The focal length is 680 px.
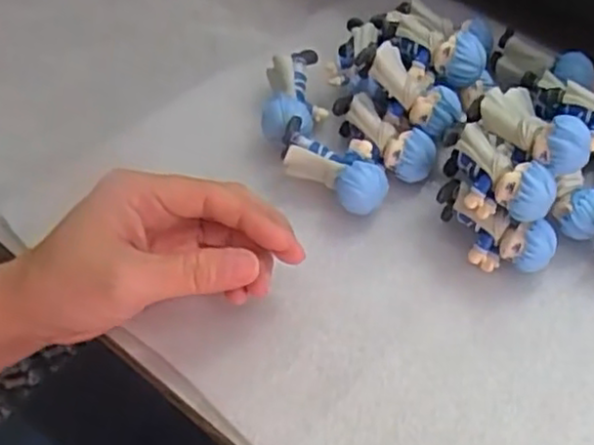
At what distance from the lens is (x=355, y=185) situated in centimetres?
35.1

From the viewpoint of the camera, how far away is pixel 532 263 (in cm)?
31.9

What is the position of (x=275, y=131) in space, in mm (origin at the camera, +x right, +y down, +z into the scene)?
(-9, -50, 396)

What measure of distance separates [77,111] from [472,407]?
1.008 ft

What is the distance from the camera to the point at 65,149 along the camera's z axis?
17.25 inches

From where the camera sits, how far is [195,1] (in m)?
0.526

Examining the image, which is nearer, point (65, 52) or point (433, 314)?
point (433, 314)

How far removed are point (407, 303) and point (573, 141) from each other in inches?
4.38

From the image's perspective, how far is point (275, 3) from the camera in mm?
502

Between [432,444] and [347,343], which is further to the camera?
[347,343]

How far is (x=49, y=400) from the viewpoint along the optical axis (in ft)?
1.804

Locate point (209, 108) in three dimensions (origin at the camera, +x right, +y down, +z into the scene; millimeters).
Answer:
(-49, -68, 445)

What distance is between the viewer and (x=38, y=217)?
40.0cm

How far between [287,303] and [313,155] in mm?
82

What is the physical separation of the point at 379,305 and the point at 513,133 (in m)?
0.106

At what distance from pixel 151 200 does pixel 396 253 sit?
121mm

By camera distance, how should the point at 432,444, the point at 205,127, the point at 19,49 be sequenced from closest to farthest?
the point at 432,444 → the point at 205,127 → the point at 19,49

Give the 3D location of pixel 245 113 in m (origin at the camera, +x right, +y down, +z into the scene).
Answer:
(-0.027, -0.065, 0.436)

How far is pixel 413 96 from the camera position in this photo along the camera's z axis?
36.8 centimetres

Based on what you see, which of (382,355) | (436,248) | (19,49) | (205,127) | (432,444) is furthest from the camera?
(19,49)

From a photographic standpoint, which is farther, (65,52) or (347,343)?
(65,52)

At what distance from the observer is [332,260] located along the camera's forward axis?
1.167ft

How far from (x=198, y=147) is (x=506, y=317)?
0.209 meters
